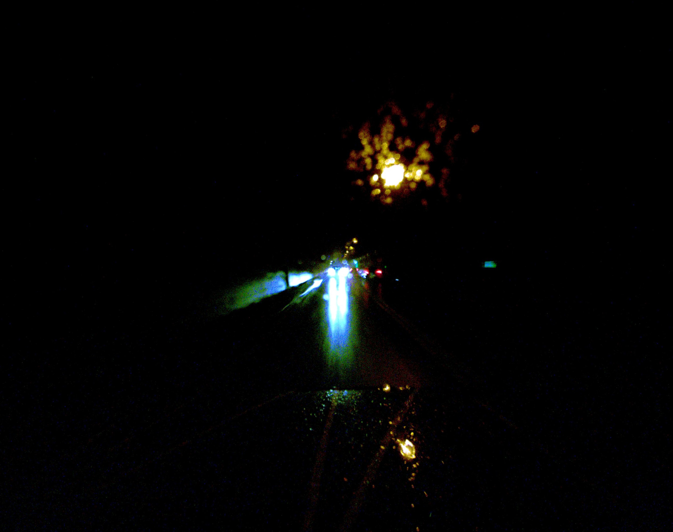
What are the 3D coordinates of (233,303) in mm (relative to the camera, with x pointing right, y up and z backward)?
(-3326, -1100, -7521)

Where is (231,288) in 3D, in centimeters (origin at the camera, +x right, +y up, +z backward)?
(-341, -65, -756)

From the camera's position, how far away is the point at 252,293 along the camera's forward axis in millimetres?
9331

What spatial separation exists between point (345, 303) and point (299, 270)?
11.0 m

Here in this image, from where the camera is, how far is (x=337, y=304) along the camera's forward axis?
33.3 ft

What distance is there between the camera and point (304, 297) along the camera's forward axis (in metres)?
13.1

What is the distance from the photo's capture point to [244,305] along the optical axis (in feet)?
27.3

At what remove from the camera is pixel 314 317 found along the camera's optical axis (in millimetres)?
7932

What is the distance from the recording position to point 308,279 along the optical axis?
24695 mm

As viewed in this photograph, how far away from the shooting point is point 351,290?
52.5 feet

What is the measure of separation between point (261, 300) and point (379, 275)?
572 inches

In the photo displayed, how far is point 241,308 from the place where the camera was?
7907 millimetres

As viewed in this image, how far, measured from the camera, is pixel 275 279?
13.0 m

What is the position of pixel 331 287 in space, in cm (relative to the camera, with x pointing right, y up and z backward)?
(-53, -150, -1860)
